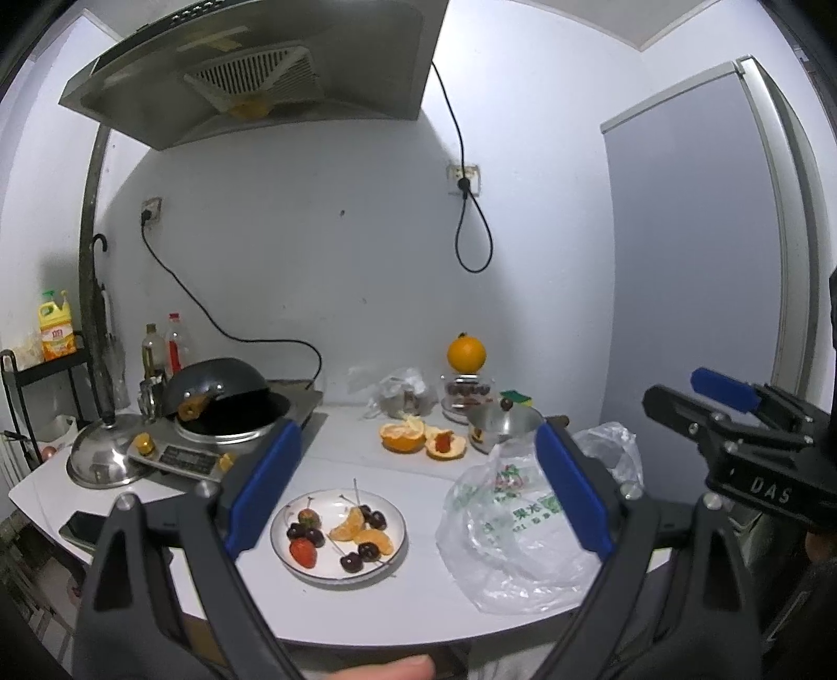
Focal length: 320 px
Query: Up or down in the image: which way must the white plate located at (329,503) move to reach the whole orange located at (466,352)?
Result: Up.
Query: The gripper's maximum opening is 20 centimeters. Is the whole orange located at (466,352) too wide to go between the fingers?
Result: Nope.
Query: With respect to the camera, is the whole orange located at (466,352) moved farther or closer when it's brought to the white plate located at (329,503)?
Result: Closer.
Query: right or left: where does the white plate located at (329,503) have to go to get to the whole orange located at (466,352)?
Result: Right.
